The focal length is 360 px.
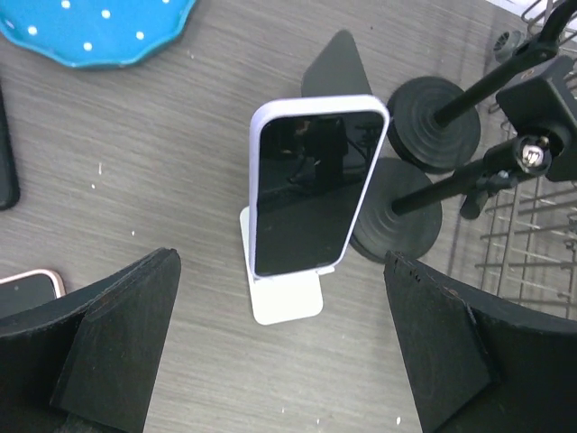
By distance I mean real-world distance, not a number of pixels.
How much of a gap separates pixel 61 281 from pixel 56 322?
262 millimetres

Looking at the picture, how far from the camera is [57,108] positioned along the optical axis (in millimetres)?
320

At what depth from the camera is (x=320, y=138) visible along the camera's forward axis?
0.610 feet

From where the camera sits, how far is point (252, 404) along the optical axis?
1.018 ft

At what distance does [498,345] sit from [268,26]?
15.32 inches

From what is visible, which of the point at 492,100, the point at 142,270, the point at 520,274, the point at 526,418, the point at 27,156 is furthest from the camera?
the point at 492,100

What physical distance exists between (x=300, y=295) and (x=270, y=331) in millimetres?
43

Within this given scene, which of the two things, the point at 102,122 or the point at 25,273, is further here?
the point at 102,122

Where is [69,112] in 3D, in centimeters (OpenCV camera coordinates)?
(-20.1, -9.7, 32.1)

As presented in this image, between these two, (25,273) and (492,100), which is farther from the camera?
(492,100)

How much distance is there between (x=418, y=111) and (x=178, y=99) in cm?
24.8

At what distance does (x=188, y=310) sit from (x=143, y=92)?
0.691ft

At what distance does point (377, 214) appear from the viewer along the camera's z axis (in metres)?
0.35

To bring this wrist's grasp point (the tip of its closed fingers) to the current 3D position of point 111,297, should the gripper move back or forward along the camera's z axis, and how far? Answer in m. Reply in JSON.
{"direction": "back", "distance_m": 0.055}

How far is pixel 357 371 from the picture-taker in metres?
0.33

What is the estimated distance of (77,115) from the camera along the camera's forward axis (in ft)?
1.06

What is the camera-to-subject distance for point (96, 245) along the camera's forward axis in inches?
12.08

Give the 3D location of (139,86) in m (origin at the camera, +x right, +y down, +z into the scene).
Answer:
(-0.144, -0.127, 0.338)

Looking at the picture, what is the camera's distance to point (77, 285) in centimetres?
29.9

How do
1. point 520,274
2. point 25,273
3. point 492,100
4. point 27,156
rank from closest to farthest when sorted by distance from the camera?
point 25,273 < point 27,156 < point 520,274 < point 492,100

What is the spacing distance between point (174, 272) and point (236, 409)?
0.22m

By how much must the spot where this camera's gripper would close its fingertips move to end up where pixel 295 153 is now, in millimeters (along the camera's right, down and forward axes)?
(7, -53, 40)

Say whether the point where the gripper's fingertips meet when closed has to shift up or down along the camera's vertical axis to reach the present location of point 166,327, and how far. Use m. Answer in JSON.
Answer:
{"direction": "down", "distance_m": 0.023}

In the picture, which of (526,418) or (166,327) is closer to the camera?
(526,418)

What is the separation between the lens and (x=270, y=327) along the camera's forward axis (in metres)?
0.33

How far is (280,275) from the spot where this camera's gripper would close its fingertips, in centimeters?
13.2

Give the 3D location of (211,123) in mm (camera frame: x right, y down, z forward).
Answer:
(-76, -93, 347)
